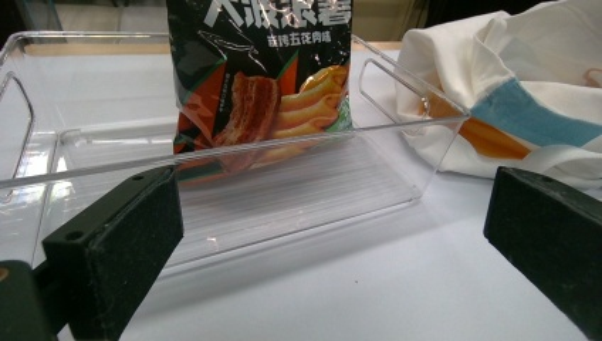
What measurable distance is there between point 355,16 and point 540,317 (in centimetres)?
182.2

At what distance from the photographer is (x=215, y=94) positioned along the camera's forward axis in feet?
0.553

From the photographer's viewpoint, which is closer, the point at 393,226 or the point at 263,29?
the point at 263,29

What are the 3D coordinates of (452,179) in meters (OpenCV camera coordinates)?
(0.133, 0.008, 0.269)

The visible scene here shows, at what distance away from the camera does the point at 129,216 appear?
0.065 m

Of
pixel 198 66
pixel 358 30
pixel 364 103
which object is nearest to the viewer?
pixel 198 66

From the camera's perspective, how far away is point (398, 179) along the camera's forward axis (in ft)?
0.852

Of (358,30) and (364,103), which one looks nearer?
(364,103)

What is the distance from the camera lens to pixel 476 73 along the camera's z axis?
275mm

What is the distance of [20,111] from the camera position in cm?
19.1

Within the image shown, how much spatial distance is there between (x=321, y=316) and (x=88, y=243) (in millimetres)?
139

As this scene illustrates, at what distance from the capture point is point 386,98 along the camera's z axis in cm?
37.3

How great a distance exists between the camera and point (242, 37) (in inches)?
6.37

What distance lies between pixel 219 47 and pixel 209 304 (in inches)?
5.34

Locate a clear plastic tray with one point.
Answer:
(298, 192)

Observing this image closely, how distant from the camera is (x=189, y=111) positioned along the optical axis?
176mm

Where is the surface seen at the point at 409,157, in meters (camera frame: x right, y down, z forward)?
(0.101, -0.013, 0.285)

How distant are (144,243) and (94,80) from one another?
336mm
